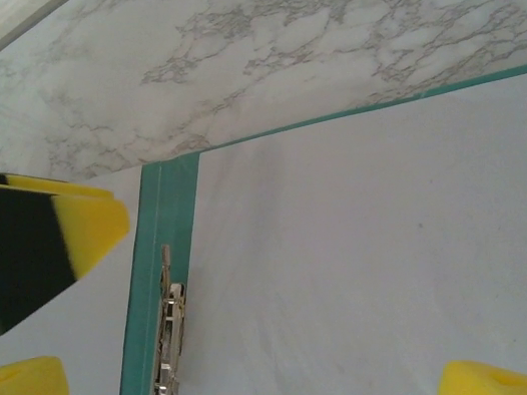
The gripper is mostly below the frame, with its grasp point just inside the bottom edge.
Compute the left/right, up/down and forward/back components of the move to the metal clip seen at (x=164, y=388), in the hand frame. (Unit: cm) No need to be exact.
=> 6 left, 13 down, 12 forward
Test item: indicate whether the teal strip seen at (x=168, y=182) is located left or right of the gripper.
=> left
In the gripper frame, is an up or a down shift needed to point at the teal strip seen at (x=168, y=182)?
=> down
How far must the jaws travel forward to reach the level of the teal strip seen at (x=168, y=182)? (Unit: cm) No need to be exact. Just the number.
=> 21
